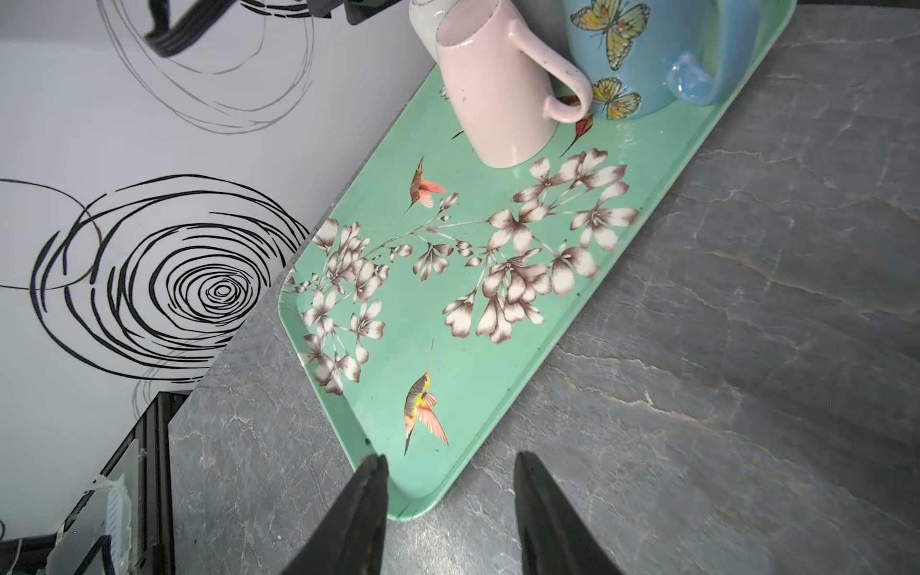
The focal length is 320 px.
Query: Cutting the photo along a vertical line between the pink mug at column 493, row 58 and the handle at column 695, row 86, which half, left or right, would the pink mug at column 493, row 58 end up in?
Result: Left
Query: If the image were flipped left-to-right, on which side of the pink mug at column 493, row 58 would the handle be, left or right?
Result: Left
